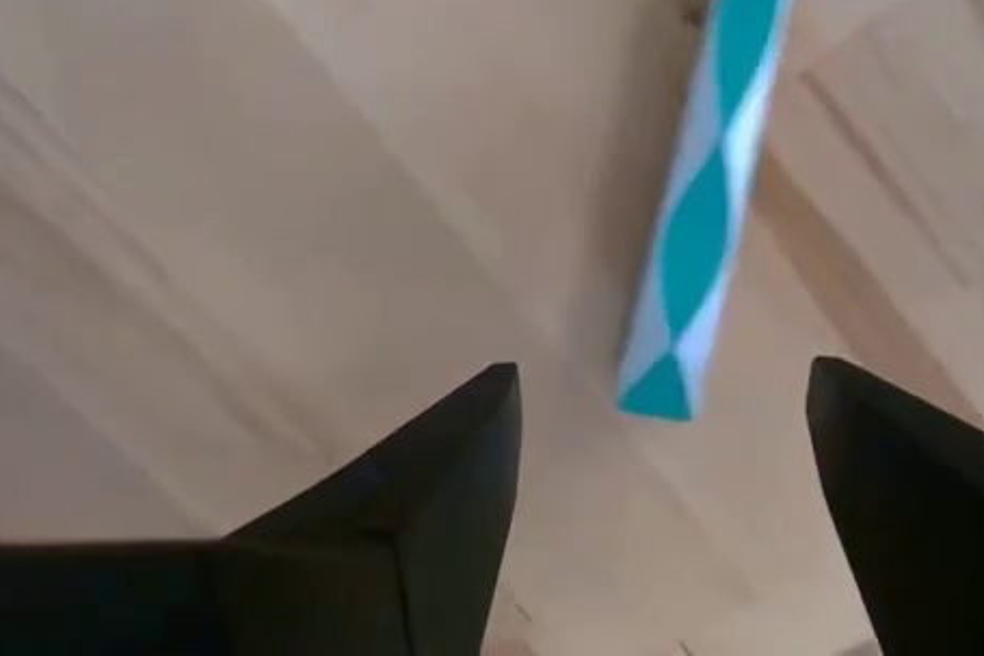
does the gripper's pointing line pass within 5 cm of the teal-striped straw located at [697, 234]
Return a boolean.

True

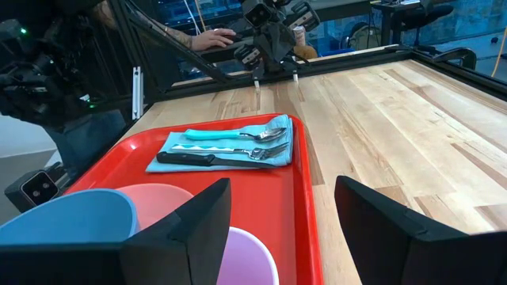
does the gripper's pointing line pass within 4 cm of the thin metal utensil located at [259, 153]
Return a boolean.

False

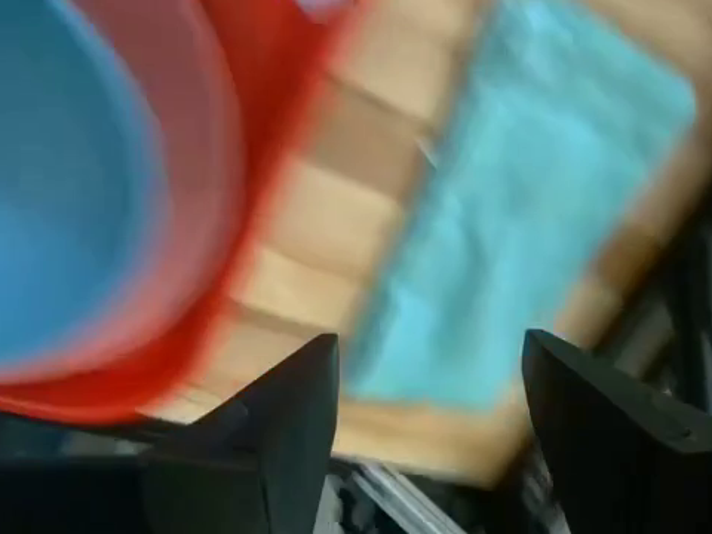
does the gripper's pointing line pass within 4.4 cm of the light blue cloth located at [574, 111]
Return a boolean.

False

